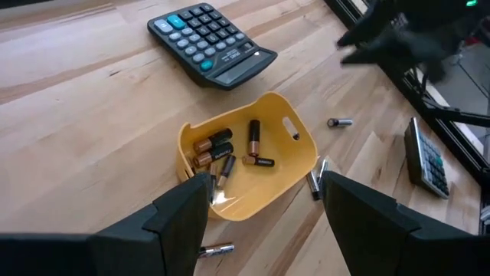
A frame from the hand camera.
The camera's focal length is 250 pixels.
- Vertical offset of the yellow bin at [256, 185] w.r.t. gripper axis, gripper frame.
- Down 102 mm
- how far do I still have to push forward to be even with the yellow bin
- Approximately 174 mm
